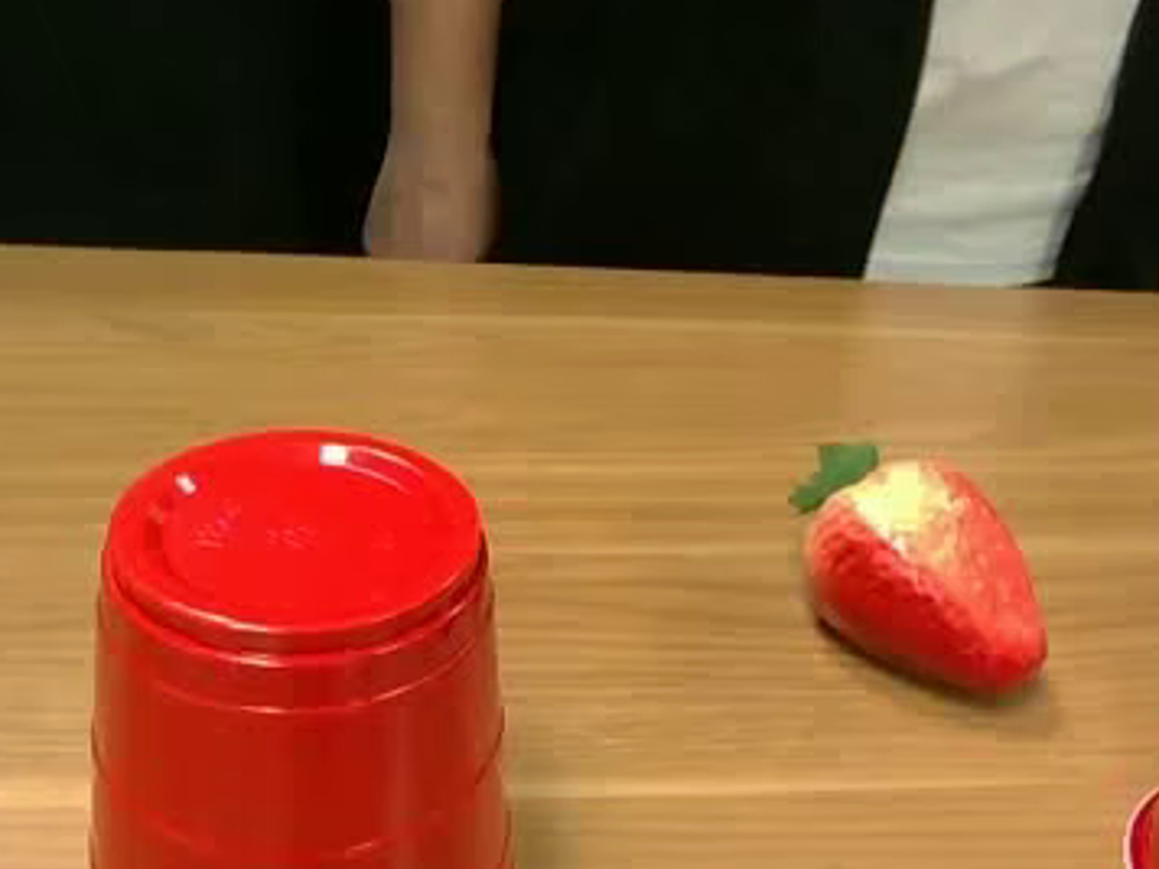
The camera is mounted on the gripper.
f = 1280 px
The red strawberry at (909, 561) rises 5.4 centimeters from the table.
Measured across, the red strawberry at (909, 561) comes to 6.5 centimeters.
